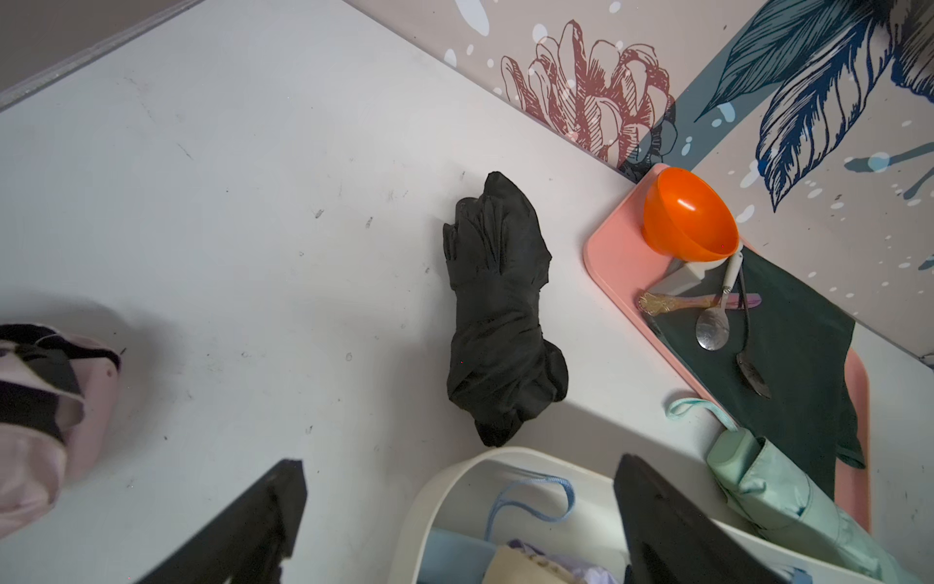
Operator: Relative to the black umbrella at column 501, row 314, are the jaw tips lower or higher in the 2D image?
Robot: lower
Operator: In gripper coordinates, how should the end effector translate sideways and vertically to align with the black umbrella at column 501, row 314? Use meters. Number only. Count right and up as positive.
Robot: (0.028, -0.031)
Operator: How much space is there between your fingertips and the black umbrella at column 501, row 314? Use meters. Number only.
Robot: 0.138
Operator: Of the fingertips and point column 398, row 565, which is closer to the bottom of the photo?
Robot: point column 398, row 565
